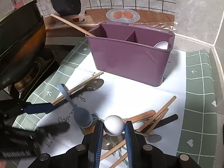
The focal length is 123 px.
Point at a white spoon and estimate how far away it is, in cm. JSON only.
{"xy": [114, 125], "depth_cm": 11.5}
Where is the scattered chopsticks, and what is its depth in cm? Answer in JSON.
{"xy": [156, 116], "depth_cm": 23.0}
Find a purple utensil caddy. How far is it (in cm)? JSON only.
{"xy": [130, 59], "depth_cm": 24.5}
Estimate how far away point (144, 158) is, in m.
0.07
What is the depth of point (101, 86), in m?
0.30
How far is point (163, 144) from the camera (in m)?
0.20
